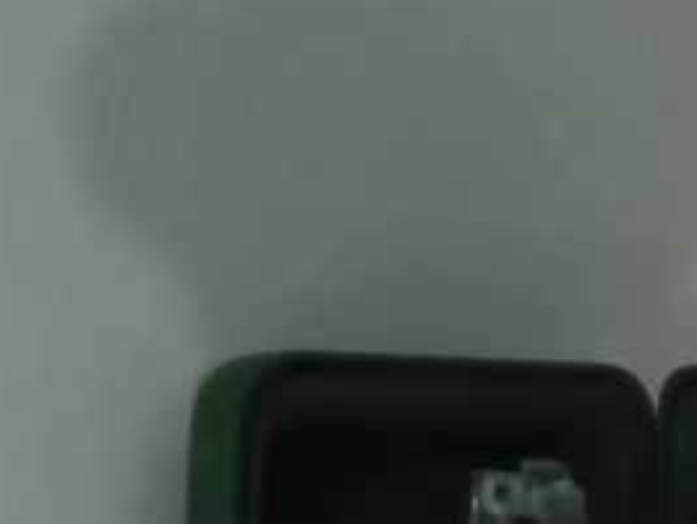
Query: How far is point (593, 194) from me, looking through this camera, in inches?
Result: Around 9.3 in
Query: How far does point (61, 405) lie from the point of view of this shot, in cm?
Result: Around 19.8 cm
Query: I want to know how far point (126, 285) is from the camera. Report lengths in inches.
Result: Around 8.0 in
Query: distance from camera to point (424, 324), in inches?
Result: Around 8.8 in
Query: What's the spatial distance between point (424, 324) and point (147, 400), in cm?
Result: Around 4.2 cm
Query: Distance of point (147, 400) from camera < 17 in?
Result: Yes
